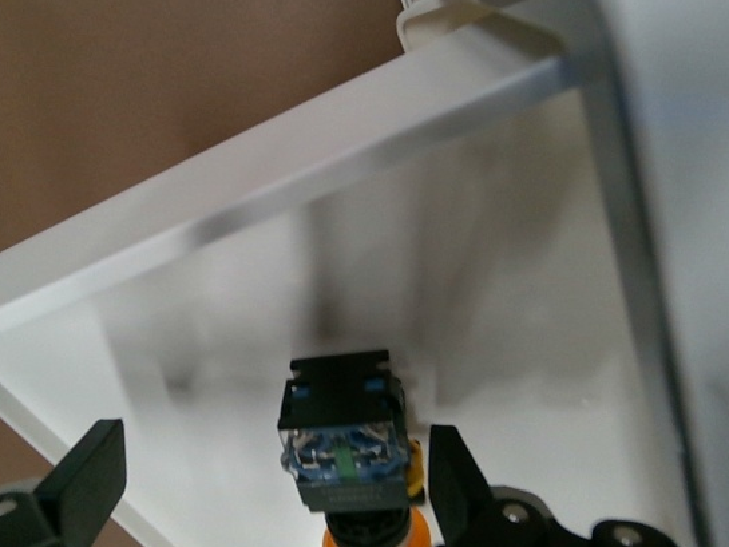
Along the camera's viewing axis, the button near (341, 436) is 145mm out.
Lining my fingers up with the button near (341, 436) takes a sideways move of 18mm right.
